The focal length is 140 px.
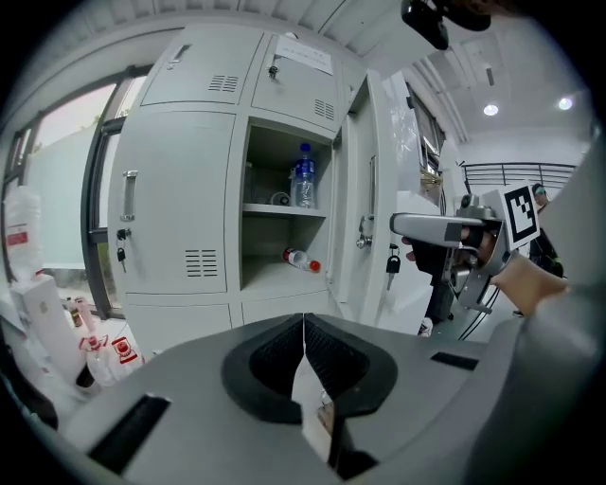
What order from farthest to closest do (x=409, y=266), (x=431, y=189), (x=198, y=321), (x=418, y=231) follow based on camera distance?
(x=431, y=189) > (x=409, y=266) > (x=198, y=321) > (x=418, y=231)

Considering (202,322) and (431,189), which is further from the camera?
(431,189)

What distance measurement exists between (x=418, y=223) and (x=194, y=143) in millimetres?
414

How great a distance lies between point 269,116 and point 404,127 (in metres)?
0.913

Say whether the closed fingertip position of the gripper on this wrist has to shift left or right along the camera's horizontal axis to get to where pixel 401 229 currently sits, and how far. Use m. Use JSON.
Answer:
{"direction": "right", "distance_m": 0.107}

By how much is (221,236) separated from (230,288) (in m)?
0.122

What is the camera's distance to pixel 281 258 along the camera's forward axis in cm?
68.7

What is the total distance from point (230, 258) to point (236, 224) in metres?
0.074

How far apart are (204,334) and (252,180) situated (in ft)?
1.700

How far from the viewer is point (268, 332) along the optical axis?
7.4 centimetres

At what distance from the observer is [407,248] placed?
505 mm

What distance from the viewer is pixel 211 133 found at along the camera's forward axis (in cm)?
23.5

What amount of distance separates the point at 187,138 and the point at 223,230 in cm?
22.3

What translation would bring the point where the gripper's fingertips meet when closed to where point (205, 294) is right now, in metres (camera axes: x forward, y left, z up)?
(0.170, 0.227, -0.061)

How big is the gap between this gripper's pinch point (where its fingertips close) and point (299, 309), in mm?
311

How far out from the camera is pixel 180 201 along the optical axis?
0.234 metres

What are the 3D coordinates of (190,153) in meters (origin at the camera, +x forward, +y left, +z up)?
(0.226, 0.235, 0.190)

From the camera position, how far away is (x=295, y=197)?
0.462 metres

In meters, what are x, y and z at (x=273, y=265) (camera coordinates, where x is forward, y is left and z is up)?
(0.549, 0.114, -0.085)

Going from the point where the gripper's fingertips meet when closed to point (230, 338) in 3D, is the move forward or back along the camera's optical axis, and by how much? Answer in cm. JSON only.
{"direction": "back", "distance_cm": 4.5}

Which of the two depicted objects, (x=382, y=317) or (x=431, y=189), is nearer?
(x=382, y=317)

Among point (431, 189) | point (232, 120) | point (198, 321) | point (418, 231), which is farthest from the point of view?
point (431, 189)

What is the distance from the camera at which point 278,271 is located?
48.2 cm

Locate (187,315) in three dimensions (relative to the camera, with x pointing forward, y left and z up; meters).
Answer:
(0.263, 0.273, -0.171)

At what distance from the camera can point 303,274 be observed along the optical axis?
1.546 ft

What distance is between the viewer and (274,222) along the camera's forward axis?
72.9 centimetres

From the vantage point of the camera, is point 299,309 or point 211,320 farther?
point 299,309
